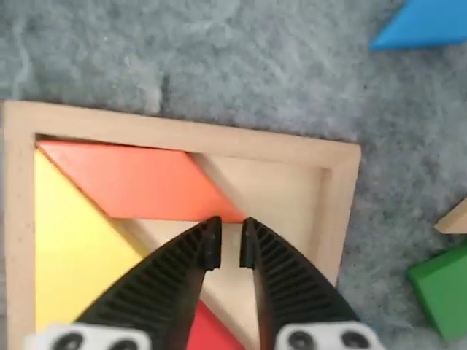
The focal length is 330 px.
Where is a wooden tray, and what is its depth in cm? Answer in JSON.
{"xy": [219, 138], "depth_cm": 12.4}
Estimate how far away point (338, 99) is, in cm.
12.7
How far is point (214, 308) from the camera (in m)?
0.145
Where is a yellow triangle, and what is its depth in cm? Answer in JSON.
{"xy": [73, 248], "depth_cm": 13.0}
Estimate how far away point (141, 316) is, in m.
0.081
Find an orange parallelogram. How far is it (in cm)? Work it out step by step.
Position in the image: (139, 182)
Edge pixels: (138, 218), (142, 147)
Size in the image = sqrt((142 - 138)^2 + (218 - 147)^2) = 71 px
Real size: about 2.8 cm
Distance from the camera = focal length * real size / size in the image = 330 * 2.8 / 71 = 13.0 cm
